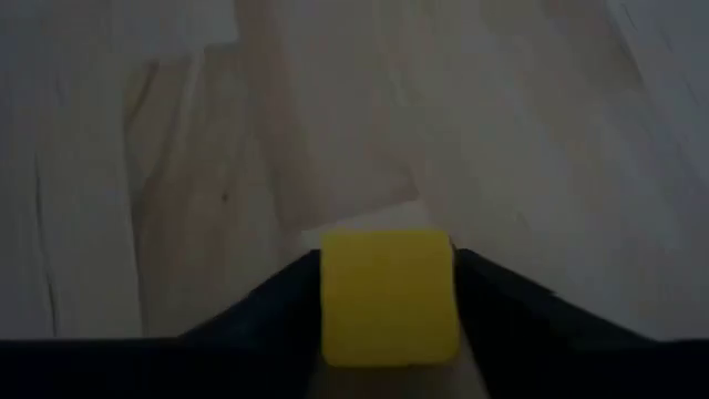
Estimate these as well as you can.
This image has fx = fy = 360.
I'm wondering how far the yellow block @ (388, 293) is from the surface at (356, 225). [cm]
around 3.8 cm
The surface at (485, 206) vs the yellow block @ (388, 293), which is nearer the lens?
the yellow block @ (388, 293)
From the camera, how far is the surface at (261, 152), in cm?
around 12.2 cm
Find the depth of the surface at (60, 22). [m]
around 0.140 m
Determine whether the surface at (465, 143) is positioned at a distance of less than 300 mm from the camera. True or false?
true
